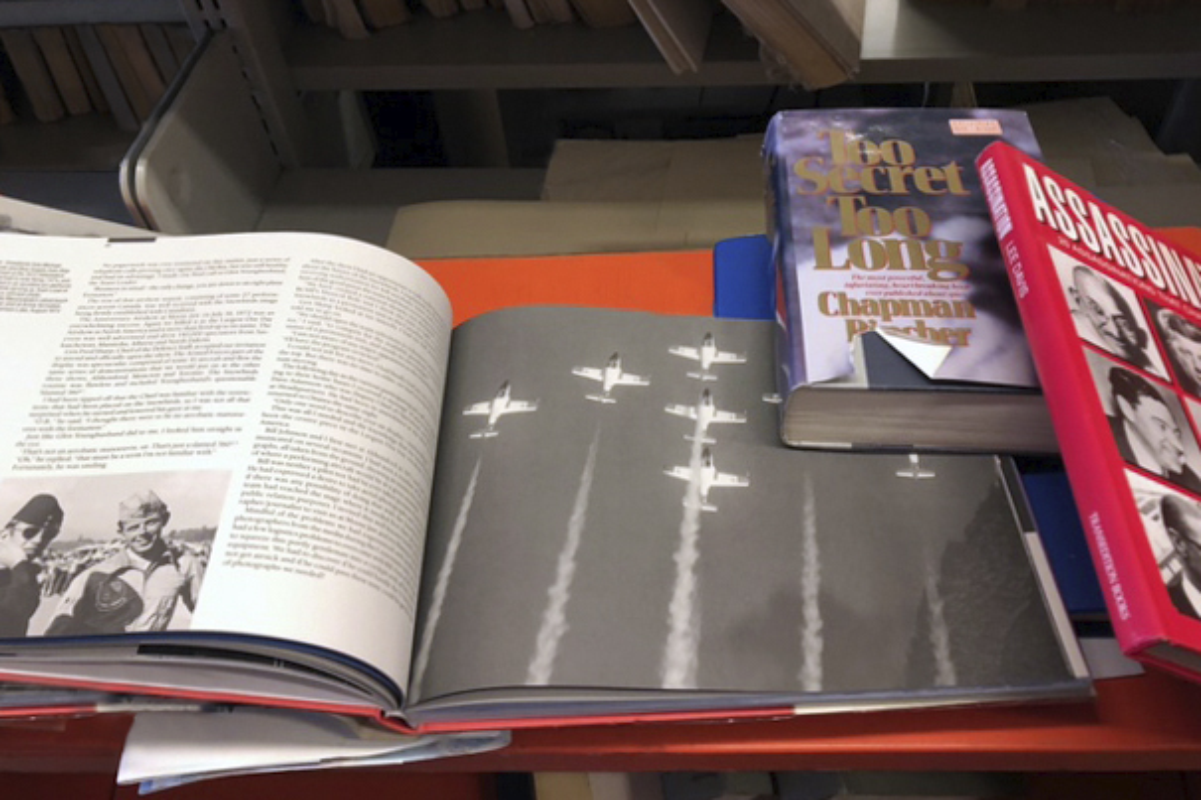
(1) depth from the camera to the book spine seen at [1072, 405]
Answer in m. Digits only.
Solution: 0.673
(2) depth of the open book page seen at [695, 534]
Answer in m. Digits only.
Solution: 0.732
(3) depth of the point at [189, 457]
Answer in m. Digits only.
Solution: 0.705
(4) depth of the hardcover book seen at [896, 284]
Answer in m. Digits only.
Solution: 0.778
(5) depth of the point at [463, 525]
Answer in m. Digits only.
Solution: 0.745
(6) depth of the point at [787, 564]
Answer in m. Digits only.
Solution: 0.718
